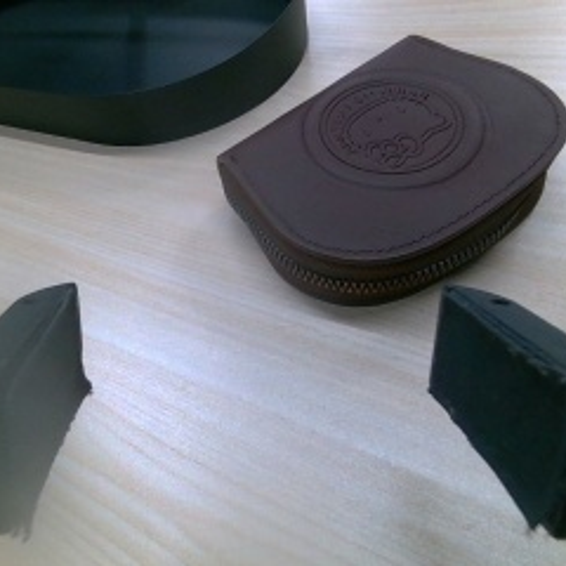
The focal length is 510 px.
Prompt: From where the camera sits, is the brown leather coin pouch farther or closer than the tray located at (102,71)?
Response: closer

Prompt: Which horizontal direction does the tray located at (102,71) take toward the brown leather coin pouch in this image, right or left?
Response: right

Prompt: To reach the brown leather coin pouch, which vertical direction in the picture must the tray located at (102,71) travel?
Response: down

Prompt: Is the width of the brown leather coin pouch greater than 25 centimeters? True or false?
Response: false

